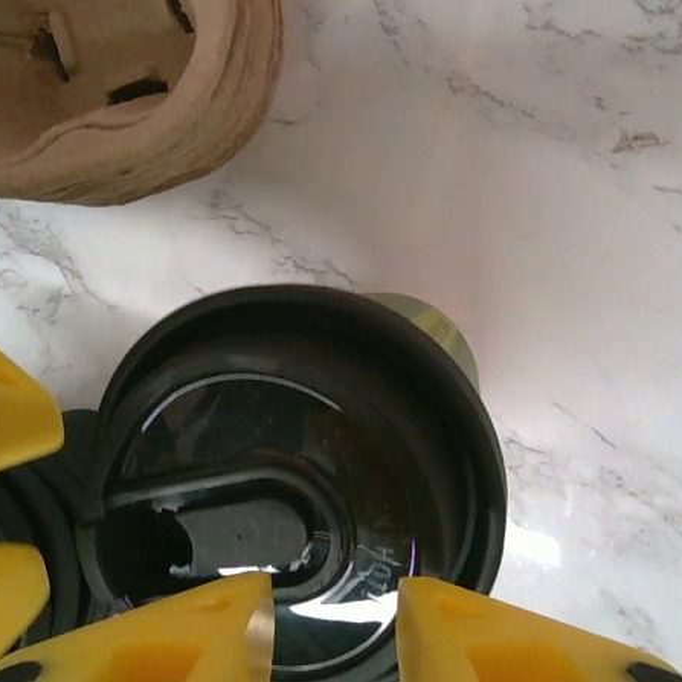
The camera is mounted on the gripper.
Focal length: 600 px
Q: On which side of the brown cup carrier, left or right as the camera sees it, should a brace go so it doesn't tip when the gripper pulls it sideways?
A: Right.
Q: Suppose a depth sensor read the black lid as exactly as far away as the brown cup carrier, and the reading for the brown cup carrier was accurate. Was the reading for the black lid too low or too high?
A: Too high.
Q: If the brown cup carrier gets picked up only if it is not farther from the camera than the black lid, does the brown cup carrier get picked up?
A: No.
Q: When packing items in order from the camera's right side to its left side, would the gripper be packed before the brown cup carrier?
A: Yes.
